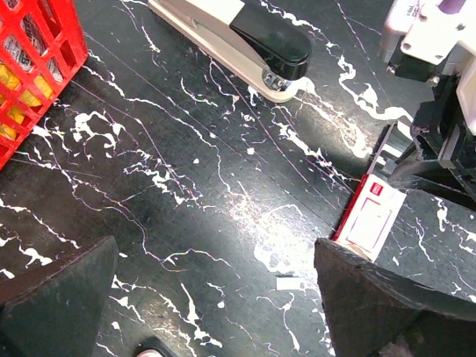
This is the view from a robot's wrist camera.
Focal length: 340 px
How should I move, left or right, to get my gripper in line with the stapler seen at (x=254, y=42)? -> right
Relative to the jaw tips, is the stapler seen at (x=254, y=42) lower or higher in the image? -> higher
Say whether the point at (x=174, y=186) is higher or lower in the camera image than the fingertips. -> higher
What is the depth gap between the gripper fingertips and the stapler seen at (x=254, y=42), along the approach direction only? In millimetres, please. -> 172 mm
